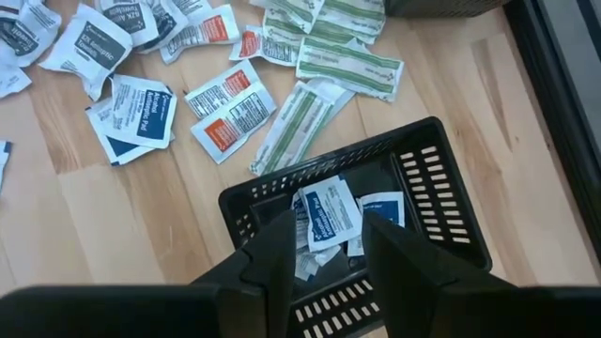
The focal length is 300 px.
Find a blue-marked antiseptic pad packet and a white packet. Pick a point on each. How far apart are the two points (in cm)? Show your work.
Blue-marked antiseptic pad packet: pixel (332, 210), depth ≈ 22.9 cm
White packet: pixel (223, 130), depth ≈ 22.9 cm
Offset across the image ≈ 10.2 cm
Depth offset = 22.9 − 22.9 = 0.0 cm
Straight-line distance = √(offset across the image² + depth offset²) = √(10.2² + 0.0²) = 10.2 cm
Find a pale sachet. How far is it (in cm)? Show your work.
Position in the image: (92, 47)
Edges: (74, 73), (109, 20)
Apparent size = √((109 − 74)² + (73 − 20)²) = 64 px
True size ≈ 4.6 cm
Depth = focal length × true size / apparent size = 300 × 4.6 / 64 = 21.6 cm
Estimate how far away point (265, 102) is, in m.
0.24
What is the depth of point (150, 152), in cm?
22.4
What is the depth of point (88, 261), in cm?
20.9
